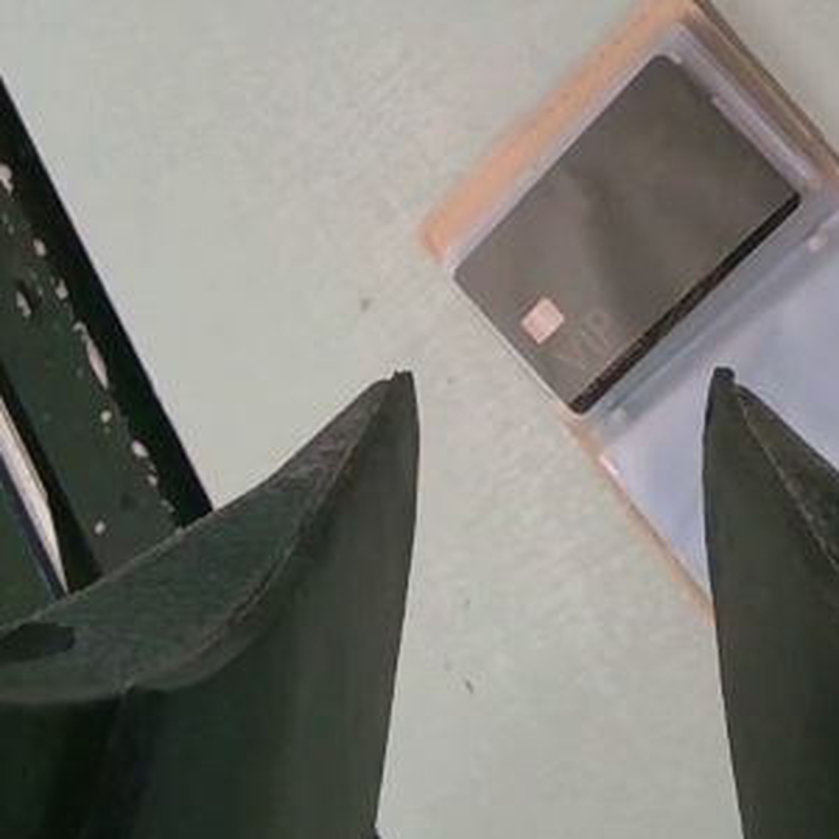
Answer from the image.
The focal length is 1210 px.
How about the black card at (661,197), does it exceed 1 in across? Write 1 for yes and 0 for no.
1
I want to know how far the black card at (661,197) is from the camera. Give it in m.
0.315 m.
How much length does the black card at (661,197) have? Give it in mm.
84 mm.
